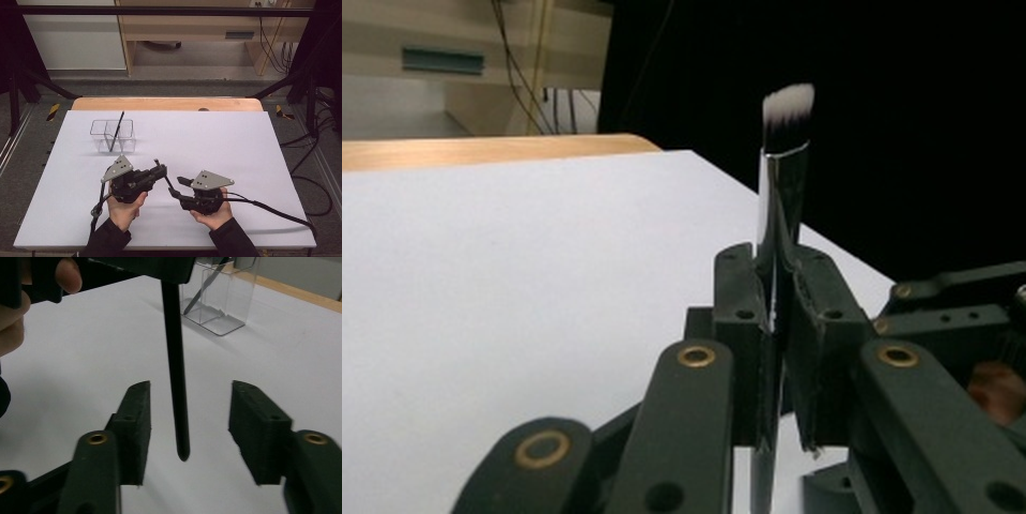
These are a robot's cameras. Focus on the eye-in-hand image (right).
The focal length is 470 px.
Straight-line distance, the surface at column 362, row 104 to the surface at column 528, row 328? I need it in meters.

1.996 m

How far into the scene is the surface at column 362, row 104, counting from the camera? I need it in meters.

1.833 m

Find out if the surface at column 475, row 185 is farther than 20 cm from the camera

yes

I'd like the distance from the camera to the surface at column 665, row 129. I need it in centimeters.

151.0 cm

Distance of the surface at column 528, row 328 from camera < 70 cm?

yes

